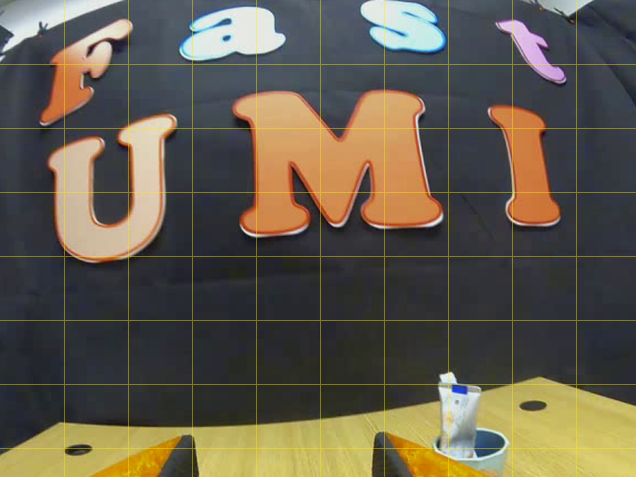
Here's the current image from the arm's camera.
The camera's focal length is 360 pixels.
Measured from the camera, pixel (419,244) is 65.8 cm away.
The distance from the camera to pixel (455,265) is 66.1 cm.
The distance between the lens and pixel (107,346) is 59.6 cm.
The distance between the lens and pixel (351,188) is 65.8 cm.
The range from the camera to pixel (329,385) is 62.1 cm.
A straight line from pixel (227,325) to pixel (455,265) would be 45.6 cm long.
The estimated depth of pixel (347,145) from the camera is 66.8 cm.
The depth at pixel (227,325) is 61.8 cm.
